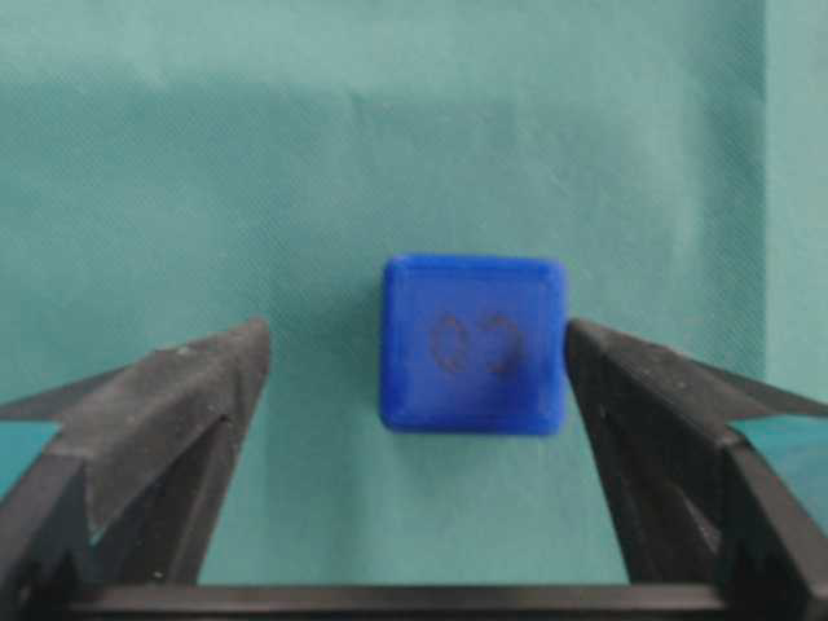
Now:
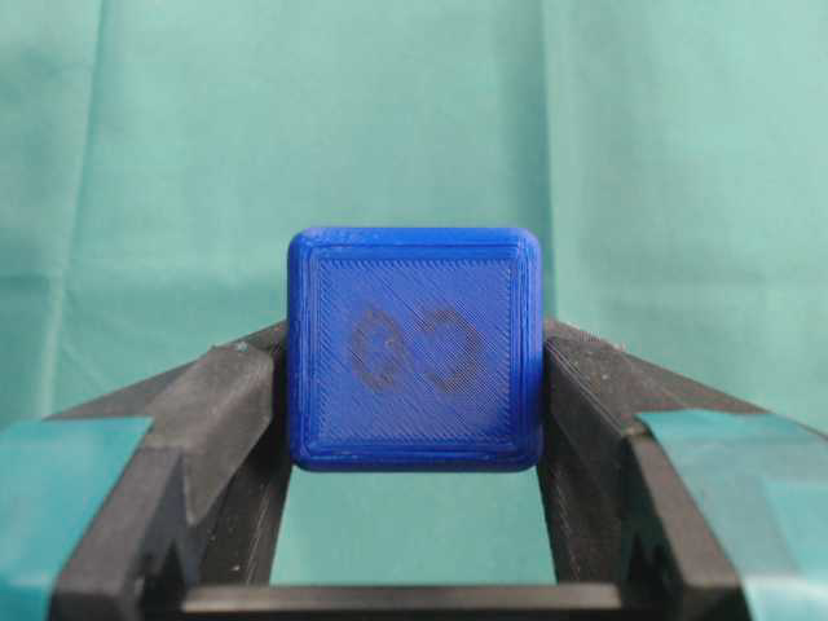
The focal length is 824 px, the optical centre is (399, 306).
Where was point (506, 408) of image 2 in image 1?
moved
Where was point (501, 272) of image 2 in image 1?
moved
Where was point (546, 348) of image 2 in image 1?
on the gripper
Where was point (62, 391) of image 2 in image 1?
out of view
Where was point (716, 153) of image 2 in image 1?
out of view
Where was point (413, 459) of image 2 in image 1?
moved
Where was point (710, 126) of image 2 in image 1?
out of view
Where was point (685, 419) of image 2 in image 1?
on the gripper
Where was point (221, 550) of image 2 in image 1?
on the gripper
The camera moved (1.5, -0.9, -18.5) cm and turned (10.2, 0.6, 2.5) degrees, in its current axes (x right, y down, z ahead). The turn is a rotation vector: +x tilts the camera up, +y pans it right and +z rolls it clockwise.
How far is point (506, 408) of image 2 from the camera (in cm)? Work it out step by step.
Same point in image 1: it moved, so can't triangulate
Depth: about 13.5 cm
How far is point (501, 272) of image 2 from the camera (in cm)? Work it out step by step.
Same point in image 1: it moved, so can't triangulate
Depth: about 13.6 cm
